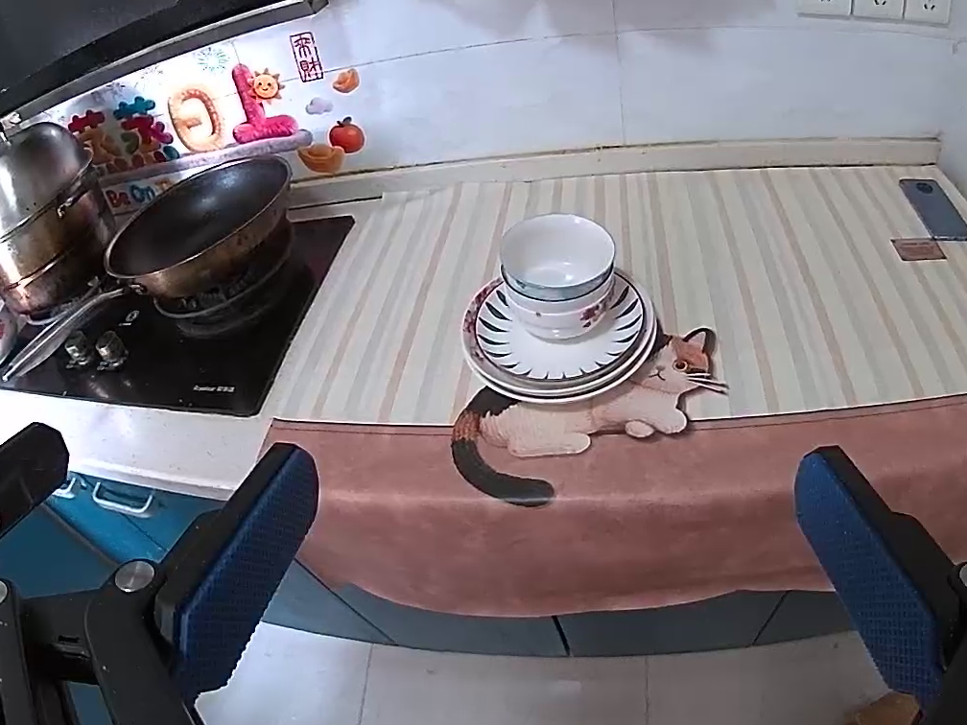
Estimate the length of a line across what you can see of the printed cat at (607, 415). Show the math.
Real span ≈ 27.4 cm
Edge pixels: (456, 466), (716, 379)
Span in pixels = √((716 - 456)² + (466 - 379)²) = 274 px
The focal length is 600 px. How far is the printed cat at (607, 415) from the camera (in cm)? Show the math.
Depth = focal length × real span / span in pixels = 600 × 27.4 / 274 = 60.0 cm
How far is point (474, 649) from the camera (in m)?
0.953
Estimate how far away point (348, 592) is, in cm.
75.5
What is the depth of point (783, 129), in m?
0.861
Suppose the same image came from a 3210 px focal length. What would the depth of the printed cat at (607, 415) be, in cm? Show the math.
Depth = focal length × real span / span in pixels = 3210 × 27.4 / 274 = 321.0 cm
